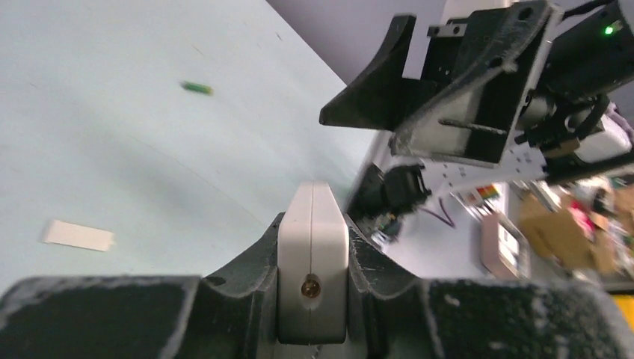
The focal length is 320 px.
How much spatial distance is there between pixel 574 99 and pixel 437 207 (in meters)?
0.61

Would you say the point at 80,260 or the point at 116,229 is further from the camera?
the point at 116,229

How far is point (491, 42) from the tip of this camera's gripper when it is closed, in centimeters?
15.8

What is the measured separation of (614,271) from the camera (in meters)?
3.10

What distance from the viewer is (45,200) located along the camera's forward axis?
364 millimetres

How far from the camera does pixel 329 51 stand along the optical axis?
804 mm

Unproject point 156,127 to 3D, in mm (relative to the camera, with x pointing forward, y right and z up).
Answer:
(468, -238, 77)

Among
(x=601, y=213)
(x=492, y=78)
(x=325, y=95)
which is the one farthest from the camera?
(x=601, y=213)

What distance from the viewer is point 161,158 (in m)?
0.46

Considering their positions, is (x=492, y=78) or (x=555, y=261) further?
(x=555, y=261)

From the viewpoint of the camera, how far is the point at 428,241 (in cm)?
76.7

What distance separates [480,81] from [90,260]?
0.43 meters

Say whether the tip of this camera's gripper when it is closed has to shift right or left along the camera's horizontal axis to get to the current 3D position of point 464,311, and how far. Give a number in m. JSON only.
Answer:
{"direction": "right", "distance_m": 0.016}

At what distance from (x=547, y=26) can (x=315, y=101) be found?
0.53 meters

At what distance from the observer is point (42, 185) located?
36.6 cm

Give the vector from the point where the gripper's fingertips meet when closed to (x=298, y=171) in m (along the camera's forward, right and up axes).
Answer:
(0.453, -0.037, 0.035)

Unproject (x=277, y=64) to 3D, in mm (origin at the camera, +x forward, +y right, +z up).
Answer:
(661, -86, 237)

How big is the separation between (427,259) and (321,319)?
721 millimetres

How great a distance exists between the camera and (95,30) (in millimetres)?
460

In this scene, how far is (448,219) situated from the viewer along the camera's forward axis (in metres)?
0.85

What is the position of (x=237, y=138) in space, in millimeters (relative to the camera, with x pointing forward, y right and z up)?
(545, -139, 70)

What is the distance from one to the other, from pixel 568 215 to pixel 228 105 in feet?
11.09

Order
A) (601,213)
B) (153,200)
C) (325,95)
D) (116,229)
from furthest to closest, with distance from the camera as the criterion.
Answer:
(601,213)
(325,95)
(153,200)
(116,229)

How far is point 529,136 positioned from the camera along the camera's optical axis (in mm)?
315

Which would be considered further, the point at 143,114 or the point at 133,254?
the point at 143,114

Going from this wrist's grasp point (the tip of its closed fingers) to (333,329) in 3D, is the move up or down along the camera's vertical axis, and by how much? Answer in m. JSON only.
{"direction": "down", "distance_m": 0.020}
